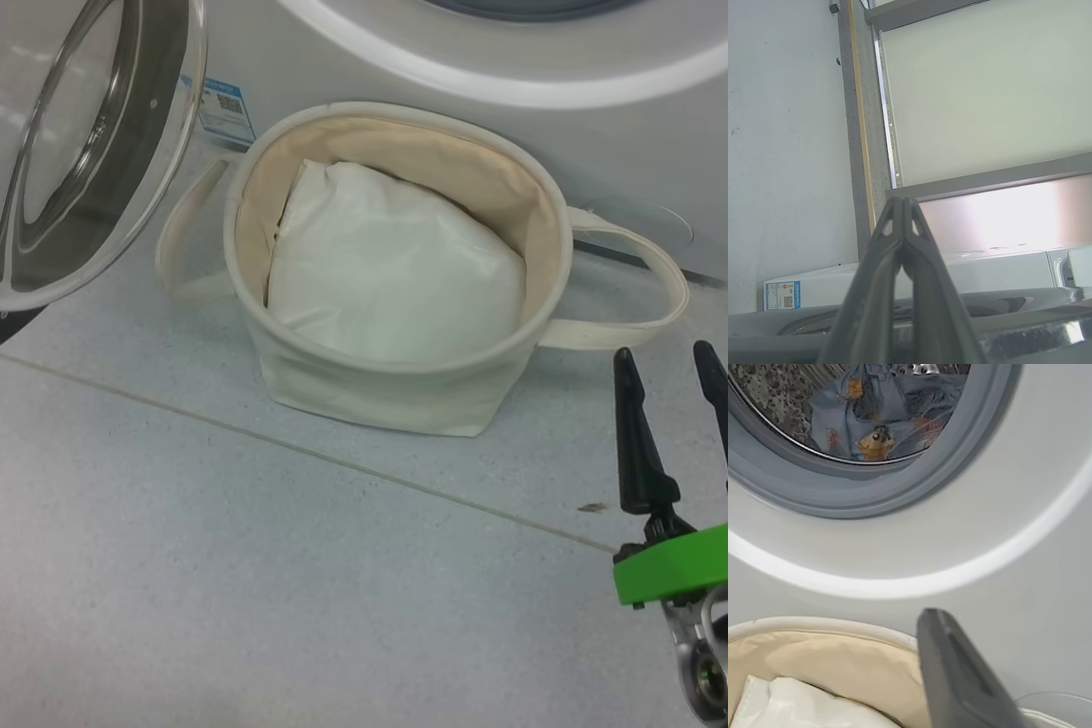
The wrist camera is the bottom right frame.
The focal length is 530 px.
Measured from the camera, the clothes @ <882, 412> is 582 mm away.
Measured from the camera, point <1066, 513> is 387 mm away.
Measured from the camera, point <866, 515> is 480 mm away.
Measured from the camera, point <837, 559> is 522 mm away.
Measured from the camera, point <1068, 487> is 389 mm away.
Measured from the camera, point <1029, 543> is 415 mm away.
